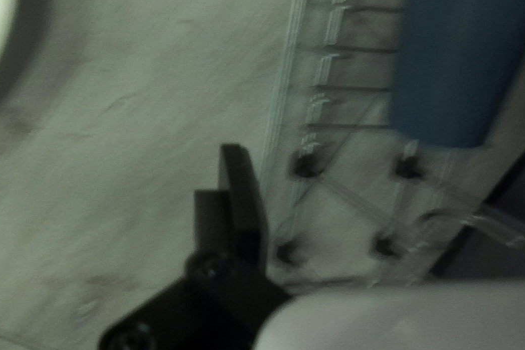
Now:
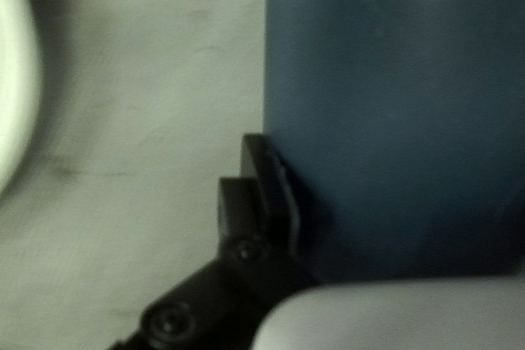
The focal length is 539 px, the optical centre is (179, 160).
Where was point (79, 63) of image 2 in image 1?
[57, 14]
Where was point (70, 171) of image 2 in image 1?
[26, 124]
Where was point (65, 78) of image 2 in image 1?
[39, 26]
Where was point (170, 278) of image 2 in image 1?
[110, 257]
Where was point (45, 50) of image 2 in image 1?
out of view
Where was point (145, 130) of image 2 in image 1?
[112, 97]
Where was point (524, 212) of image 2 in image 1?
moved
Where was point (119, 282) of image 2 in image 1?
[57, 252]
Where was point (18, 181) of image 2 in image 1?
out of view
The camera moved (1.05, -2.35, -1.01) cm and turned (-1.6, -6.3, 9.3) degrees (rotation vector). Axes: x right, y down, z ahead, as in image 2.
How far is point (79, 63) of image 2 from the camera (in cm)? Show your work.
In image 1: (57, 14)
Lens distortion: small
Without the rotation = (57, 14) rotated by (1.6, 6.3, -9.3) degrees = (94, 18)
Shift in y = 18 - 63 = -45 px
Pixels from centre = 18 - 160 = -142 px
Depth = (focal length × move down - pixels from centre × move ahead) / shift = (539 × (-2.35) - (-142) × (-1.01)) / (-45) = (-1266.65 - 143.42) / (-45) = -1410.07 / (-45) = 31.3 cm
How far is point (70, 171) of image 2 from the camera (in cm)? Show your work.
In image 1: (26, 124)
Lens distortion: small
Without the rotation = (26, 124) rotated by (1.6, 6.3, -9.3) degrees = (83, 130)
Shift in y = 130 - 171 = -41 px
Pixels from centre = 130 - 160 = -30 px
Depth = (focal length × move down - pixels from centre × move ahead) / shift = (539 × (-2.35) - (-30) × (-1.01)) / (-41) = (-1266.65 - 30.3) / (-41) = -1296.95 / (-41) = 31.6 cm
